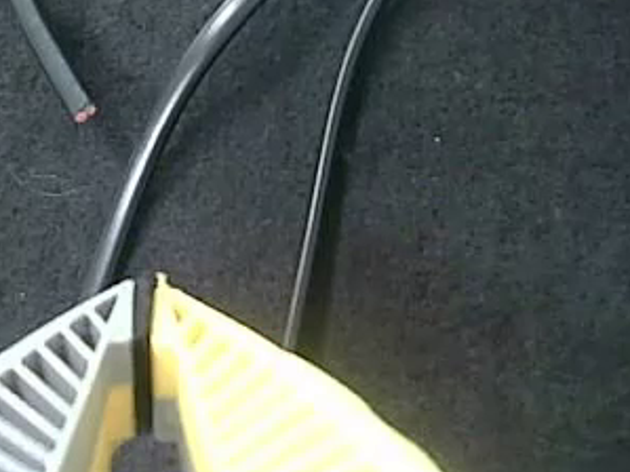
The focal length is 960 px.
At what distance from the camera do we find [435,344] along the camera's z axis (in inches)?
6.01

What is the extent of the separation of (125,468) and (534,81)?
3.57 inches

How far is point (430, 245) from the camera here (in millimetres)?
155

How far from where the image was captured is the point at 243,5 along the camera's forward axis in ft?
0.519

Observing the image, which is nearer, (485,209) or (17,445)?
(17,445)

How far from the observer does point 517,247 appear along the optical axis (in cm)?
15.3

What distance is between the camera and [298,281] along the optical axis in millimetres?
157

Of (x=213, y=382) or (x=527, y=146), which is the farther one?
(x=527, y=146)

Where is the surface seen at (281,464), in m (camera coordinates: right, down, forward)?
(-0.003, 0.022, 0.097)

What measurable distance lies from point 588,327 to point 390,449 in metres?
0.060

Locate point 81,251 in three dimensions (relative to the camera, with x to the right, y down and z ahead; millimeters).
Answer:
(-41, 3, 167)

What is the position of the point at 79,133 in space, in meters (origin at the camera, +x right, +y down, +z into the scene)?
(-0.043, -0.018, 0.171)

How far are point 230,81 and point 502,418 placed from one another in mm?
70

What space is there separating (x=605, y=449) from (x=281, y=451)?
0.064 m

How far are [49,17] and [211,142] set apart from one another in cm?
4.3

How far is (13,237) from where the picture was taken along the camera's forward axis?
170 mm

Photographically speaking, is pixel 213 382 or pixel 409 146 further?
pixel 409 146

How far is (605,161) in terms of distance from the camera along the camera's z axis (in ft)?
0.501

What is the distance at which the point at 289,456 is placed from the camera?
98mm

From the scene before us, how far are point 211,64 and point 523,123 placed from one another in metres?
0.052

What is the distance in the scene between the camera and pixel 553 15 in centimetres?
15.9
